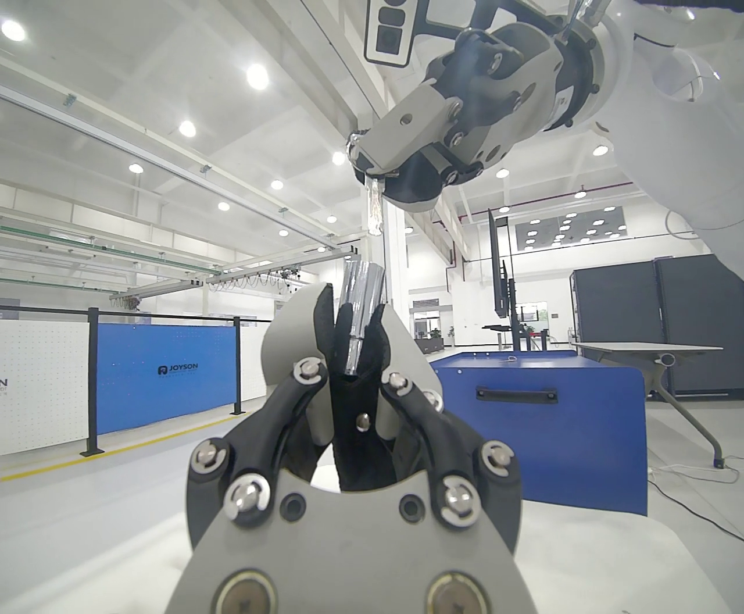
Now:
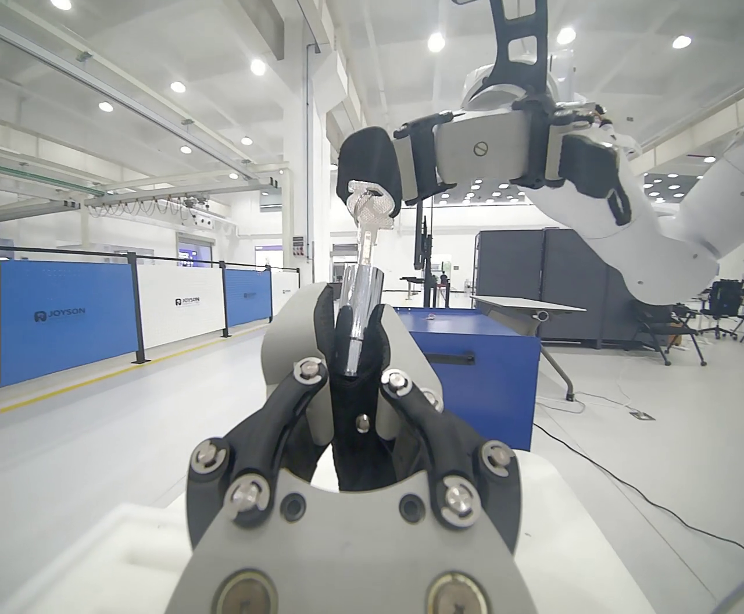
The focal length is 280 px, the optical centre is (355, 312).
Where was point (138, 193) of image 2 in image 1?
[245, 271]
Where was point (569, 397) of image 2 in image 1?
[718, 464]
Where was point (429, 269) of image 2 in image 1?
[517, 316]
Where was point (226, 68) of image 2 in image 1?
[313, 163]
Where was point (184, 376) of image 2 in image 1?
hidden
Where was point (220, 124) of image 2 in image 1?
[310, 209]
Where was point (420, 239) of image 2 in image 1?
[500, 284]
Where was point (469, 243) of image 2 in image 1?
[565, 286]
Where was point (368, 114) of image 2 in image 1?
hidden
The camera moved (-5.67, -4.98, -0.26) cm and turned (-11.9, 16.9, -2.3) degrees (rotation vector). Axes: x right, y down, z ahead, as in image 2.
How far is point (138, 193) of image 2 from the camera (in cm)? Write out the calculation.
Match in image 1: (245, 271)
Lens distortion: too large to triangulate
Estimated depth ≈ 559.9 cm
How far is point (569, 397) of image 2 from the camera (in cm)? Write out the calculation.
Match in image 1: (718, 464)
Lens distortion: too large to triangulate
Estimated depth ≈ 215.5 cm
